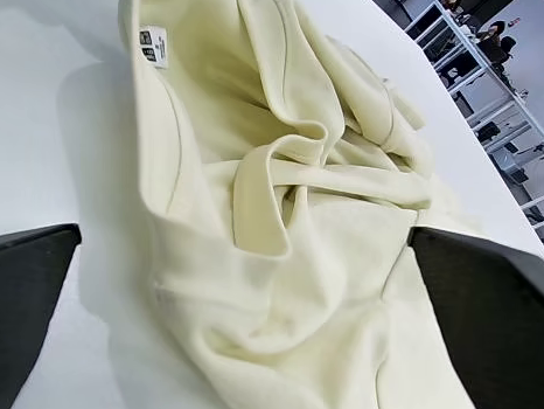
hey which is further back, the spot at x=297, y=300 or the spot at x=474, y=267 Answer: The spot at x=297, y=300.
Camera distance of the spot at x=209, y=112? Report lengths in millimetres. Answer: About 191mm.
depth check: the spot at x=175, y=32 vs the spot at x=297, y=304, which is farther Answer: The spot at x=175, y=32.
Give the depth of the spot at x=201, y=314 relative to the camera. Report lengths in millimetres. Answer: About 115mm.
